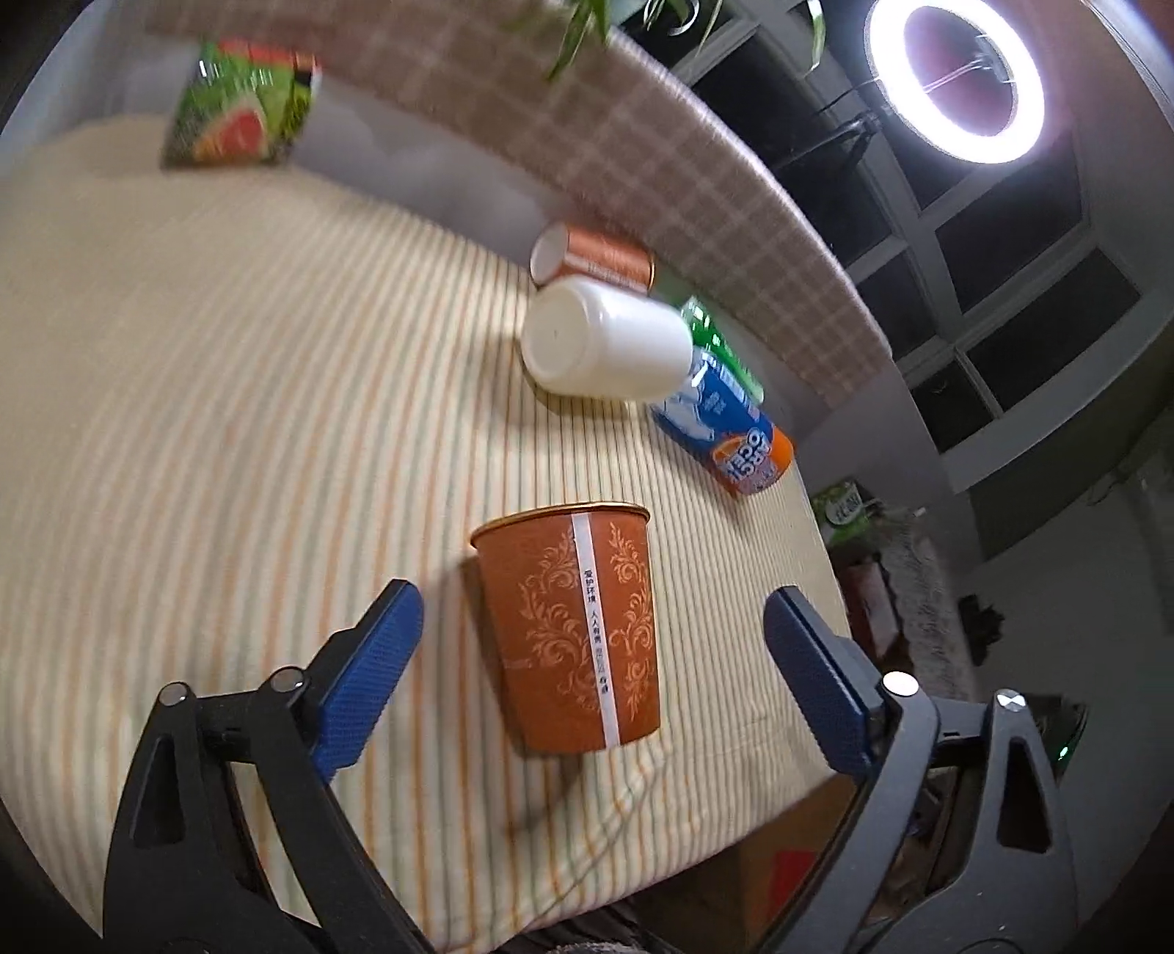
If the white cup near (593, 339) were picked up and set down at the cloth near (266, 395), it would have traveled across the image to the left.
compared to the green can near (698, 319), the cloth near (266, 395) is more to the left in this shot.
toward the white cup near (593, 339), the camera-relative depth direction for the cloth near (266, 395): farther
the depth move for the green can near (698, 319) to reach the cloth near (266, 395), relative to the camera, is closer
